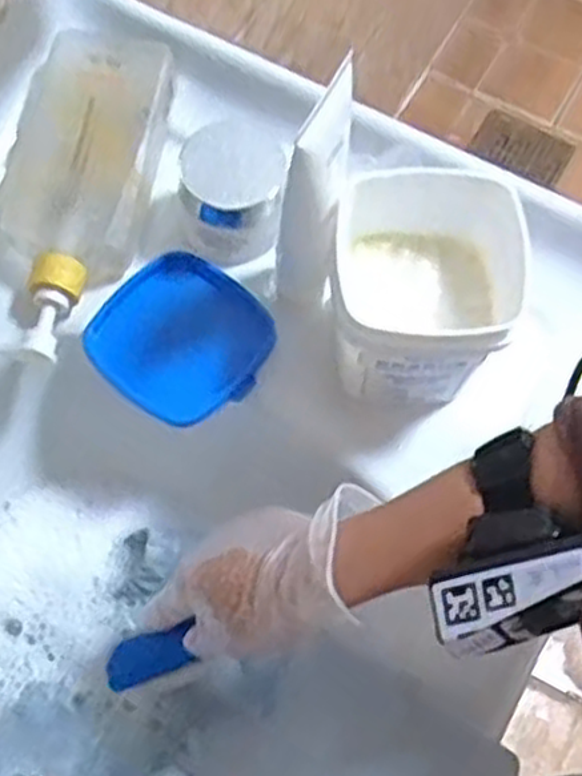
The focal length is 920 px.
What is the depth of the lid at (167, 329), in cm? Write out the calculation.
Opposite edges: (121, 285), (245, 396)
Real size ≈ 9.8 cm
Size in the image = √((245 − 121)² + (396 − 285)²) = 166 px
Distance = focal length × real size / size in the image = 920 × 9.8 / 166 = 54.3 cm
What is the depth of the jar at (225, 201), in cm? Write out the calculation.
Opposite edges: (230, 118), (230, 267)
Real size ≈ 8.7 cm
Size in the image = 267 − 118 = 149 px
Distance = focal length × real size / size in the image = 920 × 8.7 / 149 = 53.7 cm
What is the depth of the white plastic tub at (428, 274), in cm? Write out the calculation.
Opposite edges: (428, 169), (428, 409)
Real size ≈ 13.1 cm
Size in the image = 409 − 169 = 240 px
Distance = focal length × real size / size in the image = 920 × 13.1 / 240 = 50.2 cm
